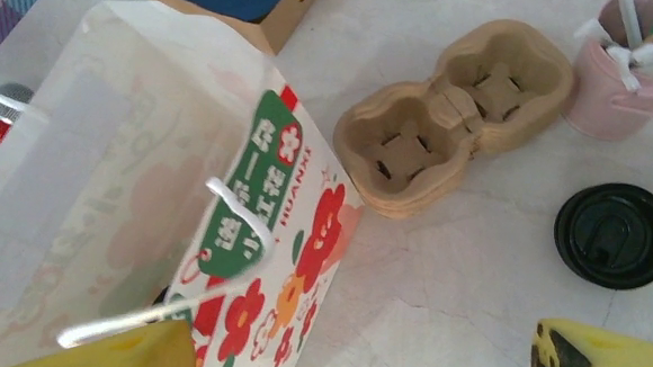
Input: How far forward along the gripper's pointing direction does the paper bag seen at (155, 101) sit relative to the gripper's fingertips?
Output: 21.5 cm forward.
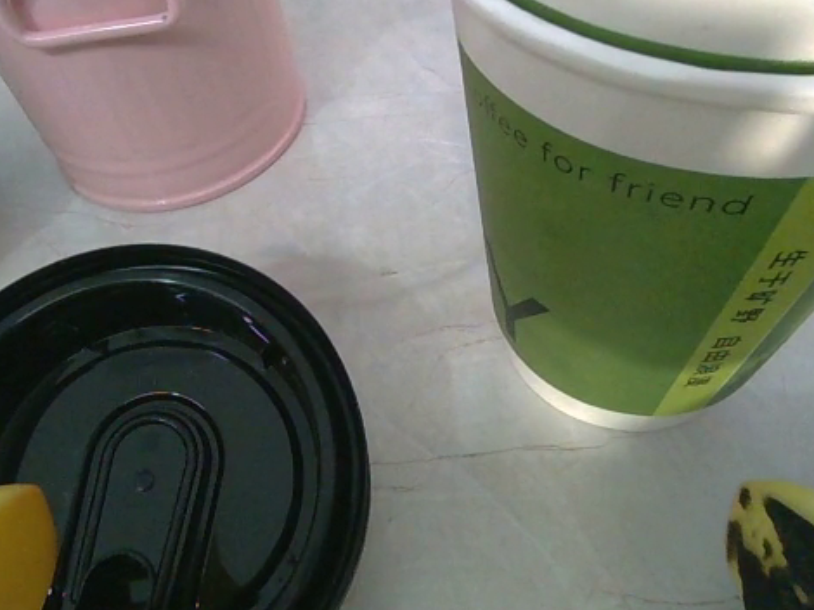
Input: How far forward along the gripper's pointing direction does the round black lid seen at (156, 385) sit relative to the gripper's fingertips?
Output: 5.1 cm forward.
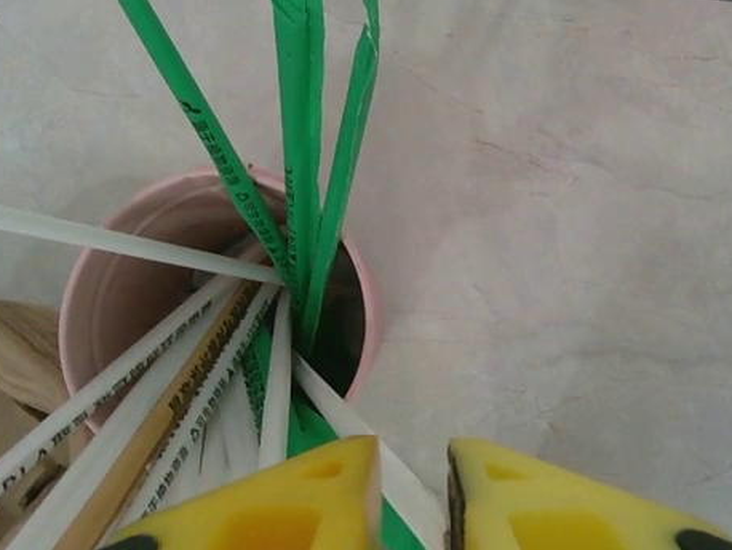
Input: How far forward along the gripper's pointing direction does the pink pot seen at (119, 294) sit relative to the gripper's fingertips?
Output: 11.2 cm forward.
